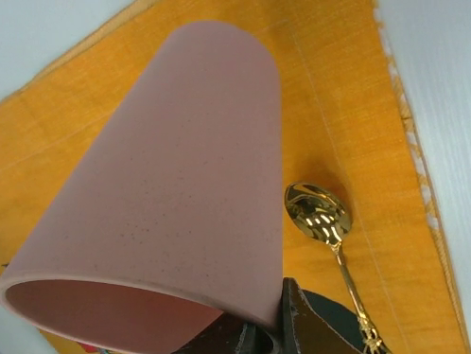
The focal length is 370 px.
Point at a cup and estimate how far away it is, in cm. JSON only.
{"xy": [168, 189], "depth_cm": 10.4}
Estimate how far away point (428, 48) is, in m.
0.203
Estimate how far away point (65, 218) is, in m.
0.098
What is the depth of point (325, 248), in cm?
29.3
